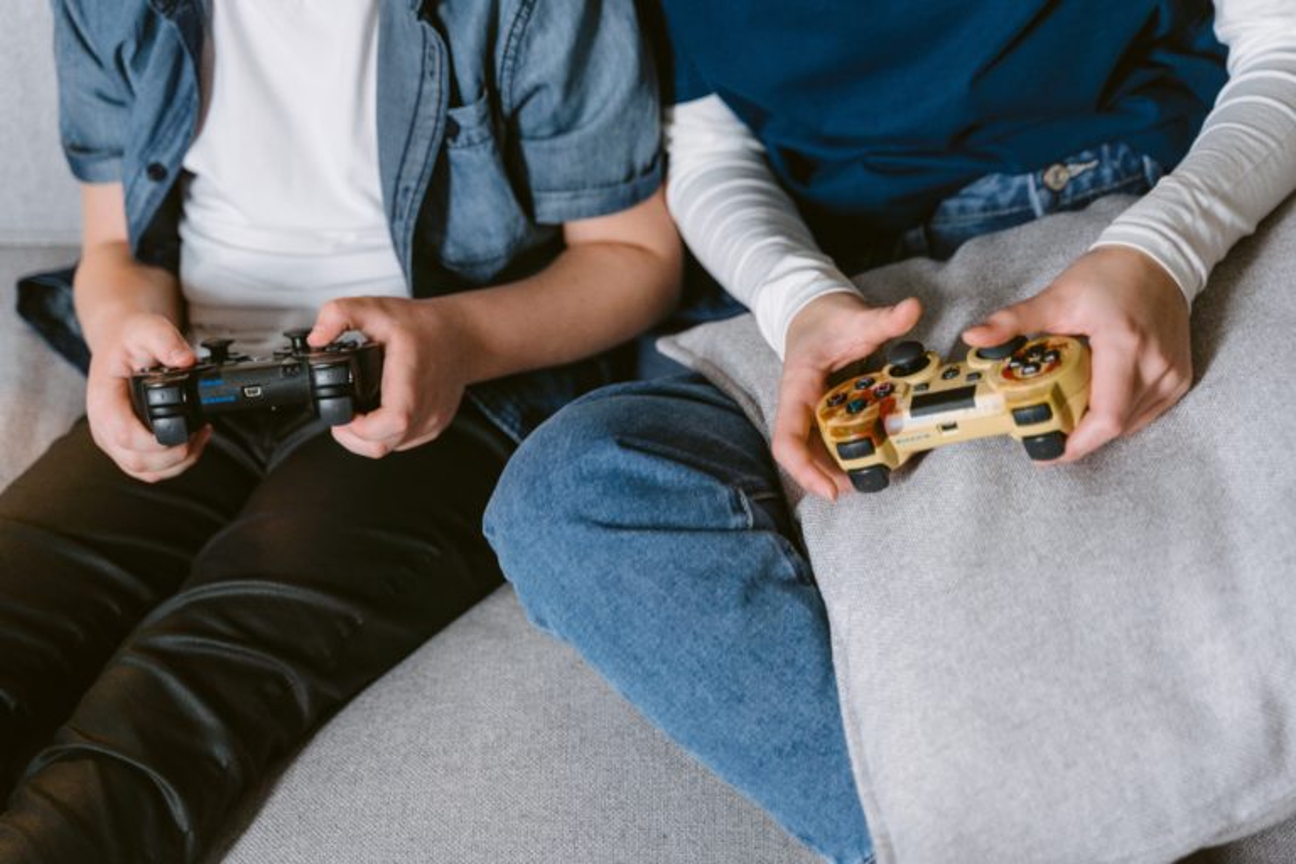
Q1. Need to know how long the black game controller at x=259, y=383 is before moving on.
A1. 15.4 cm

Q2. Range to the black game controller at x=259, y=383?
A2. 126.5 cm

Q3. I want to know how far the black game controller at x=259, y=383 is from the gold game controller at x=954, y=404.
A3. 42.6 cm

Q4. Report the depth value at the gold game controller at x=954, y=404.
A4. 113.9 cm

